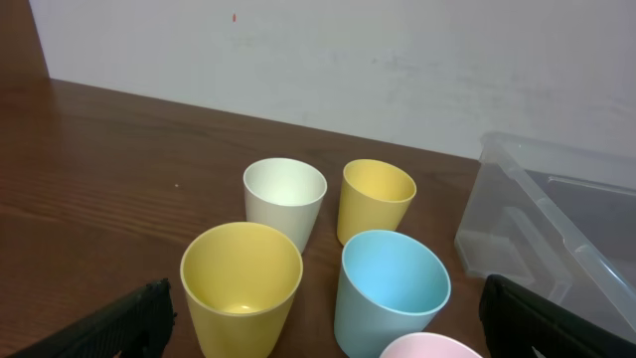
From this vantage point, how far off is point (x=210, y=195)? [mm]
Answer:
392 millimeters.
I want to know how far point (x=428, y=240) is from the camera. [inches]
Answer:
15.3 inches.
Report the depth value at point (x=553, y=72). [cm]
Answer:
50.5 centimeters.
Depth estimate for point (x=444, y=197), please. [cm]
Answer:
47.8 centimeters.
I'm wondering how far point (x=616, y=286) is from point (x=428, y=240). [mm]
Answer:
229 millimeters.
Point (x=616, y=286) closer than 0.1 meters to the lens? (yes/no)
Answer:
No.
